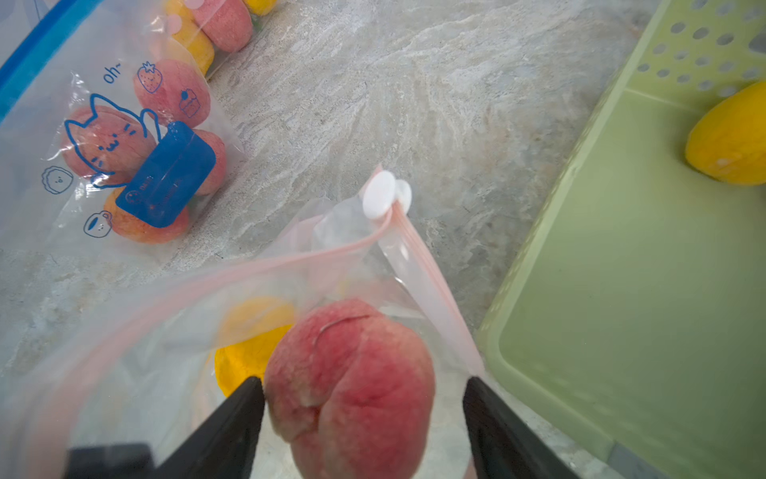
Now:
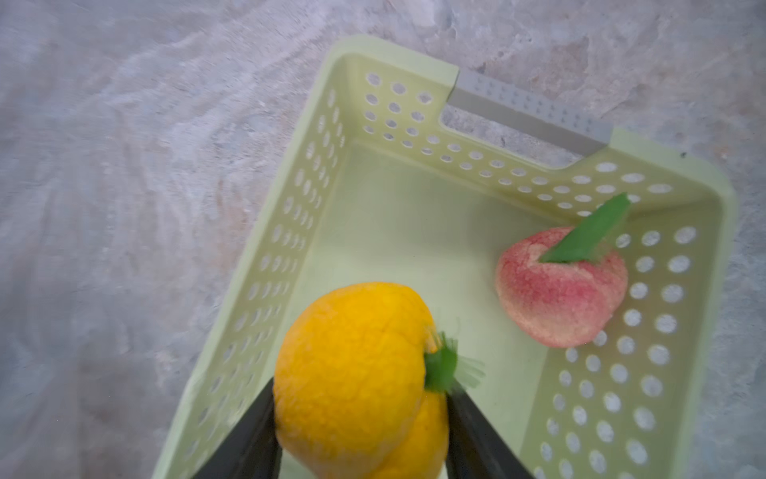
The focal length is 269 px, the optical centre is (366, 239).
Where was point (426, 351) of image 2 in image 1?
moved
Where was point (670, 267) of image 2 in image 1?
out of view
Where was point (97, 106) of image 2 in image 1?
[399, 57]
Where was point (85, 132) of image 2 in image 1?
[389, 72]
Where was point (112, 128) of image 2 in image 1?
[408, 70]
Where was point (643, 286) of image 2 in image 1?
out of view
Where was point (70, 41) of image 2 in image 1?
[385, 20]
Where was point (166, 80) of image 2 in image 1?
[450, 43]
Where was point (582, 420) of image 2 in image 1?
out of view
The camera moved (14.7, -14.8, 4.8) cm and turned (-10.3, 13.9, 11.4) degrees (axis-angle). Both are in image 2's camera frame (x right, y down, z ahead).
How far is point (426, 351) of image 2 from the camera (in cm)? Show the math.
Match in image 1: it moved, so can't triangulate
Estimated depth ≈ 8.1 cm
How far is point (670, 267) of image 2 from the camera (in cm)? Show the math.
Match in image 1: out of view, so can't triangulate
Estimated depth ≈ 14.2 cm
